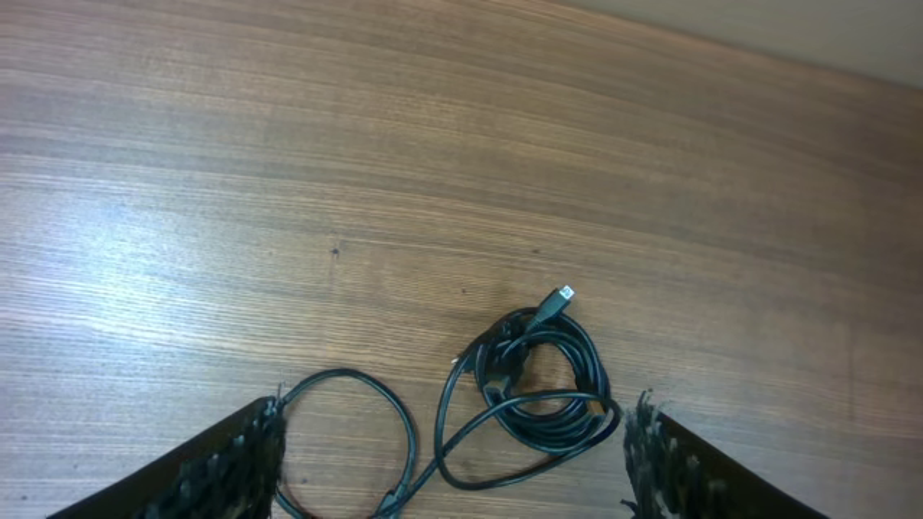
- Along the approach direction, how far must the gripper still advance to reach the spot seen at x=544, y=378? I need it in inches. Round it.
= 9
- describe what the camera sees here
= A black cable, partly coiled with a small metal-tipped connector showing, lies on a brown wood-grain surface between two dark, frayed-looking gripper fingers.
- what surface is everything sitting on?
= brown wood-grain tabletop
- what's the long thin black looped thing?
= a cable
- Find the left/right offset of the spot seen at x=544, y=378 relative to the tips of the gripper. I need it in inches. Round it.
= 3 to the right
